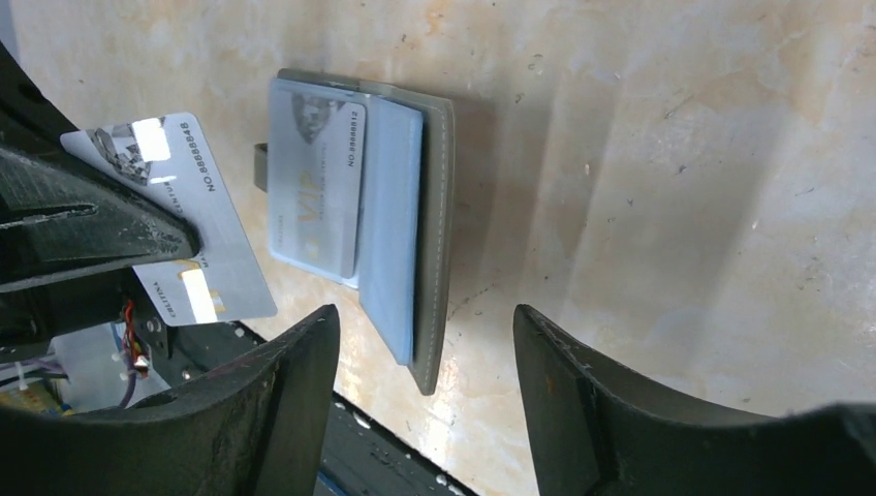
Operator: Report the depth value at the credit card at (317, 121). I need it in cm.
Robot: The credit card at (317, 121) appears at a camera distance of 20.9 cm.
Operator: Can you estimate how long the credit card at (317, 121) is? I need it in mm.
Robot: End to end, the credit card at (317, 121) spans about 91 mm.
